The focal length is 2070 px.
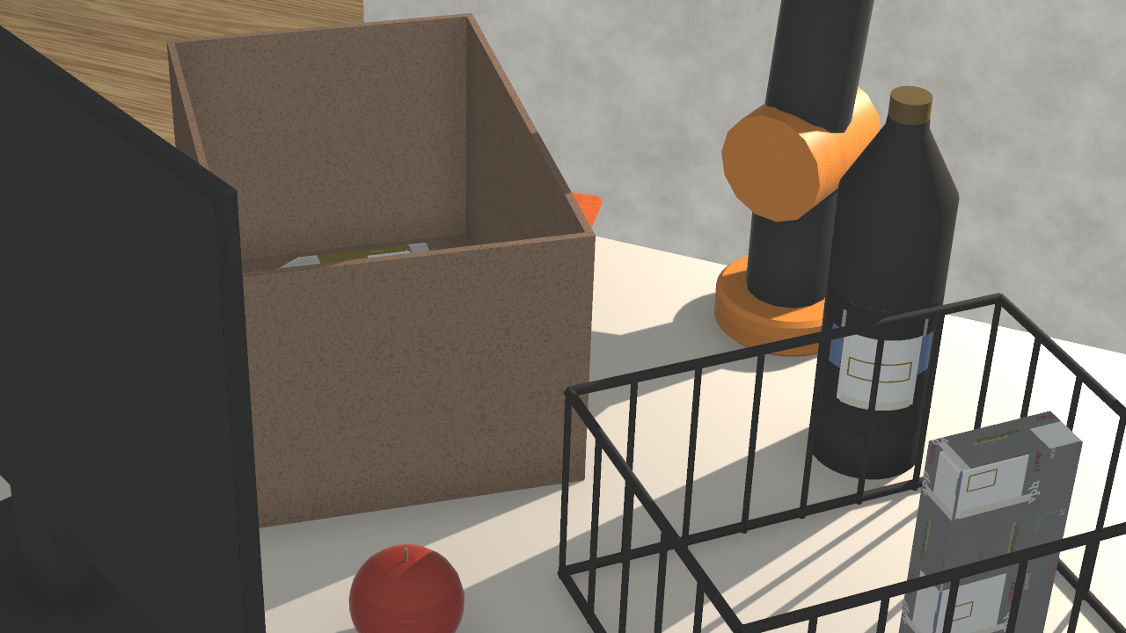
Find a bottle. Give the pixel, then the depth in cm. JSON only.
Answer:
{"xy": [883, 281], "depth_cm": 150.8}

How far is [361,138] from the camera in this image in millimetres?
1809

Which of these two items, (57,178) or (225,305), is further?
(57,178)

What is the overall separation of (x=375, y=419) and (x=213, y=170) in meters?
0.38

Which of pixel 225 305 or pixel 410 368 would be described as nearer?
pixel 225 305

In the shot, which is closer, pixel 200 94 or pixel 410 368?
pixel 410 368

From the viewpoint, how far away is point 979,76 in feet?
6.81

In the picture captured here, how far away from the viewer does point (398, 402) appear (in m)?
1.51

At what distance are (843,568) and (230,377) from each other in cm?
59.5

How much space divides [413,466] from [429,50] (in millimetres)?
416

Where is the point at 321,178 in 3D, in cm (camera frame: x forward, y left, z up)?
(181.9, 21.2, 12.2)

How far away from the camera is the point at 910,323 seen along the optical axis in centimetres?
152.9

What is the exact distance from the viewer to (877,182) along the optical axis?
1.48 m

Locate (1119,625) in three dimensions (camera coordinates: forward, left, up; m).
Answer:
(1.460, -0.392, -0.218)

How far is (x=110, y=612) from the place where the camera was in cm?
143.8

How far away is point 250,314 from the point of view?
4.696 ft

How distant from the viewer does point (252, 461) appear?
3.656 feet

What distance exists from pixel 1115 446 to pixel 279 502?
60.0 centimetres
